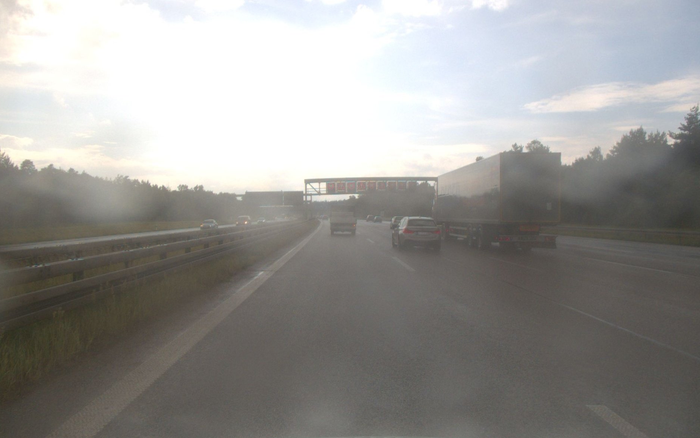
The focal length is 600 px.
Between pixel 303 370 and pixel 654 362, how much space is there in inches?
148

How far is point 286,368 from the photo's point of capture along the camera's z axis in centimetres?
611

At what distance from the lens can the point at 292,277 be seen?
50.0ft

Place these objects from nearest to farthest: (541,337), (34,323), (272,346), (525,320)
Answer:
1. (34,323)
2. (272,346)
3. (541,337)
4. (525,320)

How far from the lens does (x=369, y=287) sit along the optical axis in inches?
522

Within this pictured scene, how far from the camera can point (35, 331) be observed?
21.3ft

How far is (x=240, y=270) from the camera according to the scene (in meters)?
16.5

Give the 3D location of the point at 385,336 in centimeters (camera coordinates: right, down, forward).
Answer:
(46, 145, 779)

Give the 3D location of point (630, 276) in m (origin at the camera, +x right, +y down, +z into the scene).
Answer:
(7.46, 1.46, 15.98)

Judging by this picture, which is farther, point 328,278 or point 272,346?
point 328,278

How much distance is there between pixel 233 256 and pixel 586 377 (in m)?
13.8

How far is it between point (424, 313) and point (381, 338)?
2220 millimetres

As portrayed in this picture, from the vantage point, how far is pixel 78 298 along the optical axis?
7426 millimetres

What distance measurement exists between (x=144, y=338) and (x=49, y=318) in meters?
1.28

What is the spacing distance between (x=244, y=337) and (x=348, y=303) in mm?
3496

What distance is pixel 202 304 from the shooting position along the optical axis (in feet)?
35.2

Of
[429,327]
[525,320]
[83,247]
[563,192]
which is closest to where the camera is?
[429,327]

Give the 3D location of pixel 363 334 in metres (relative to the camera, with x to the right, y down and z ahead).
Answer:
(0.17, 1.45, 7.93)

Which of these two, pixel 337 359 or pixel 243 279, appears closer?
pixel 337 359

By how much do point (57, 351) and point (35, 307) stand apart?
63 cm

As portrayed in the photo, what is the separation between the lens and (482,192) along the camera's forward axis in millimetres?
23832

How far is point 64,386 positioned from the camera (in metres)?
5.49

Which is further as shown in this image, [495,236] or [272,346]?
[495,236]
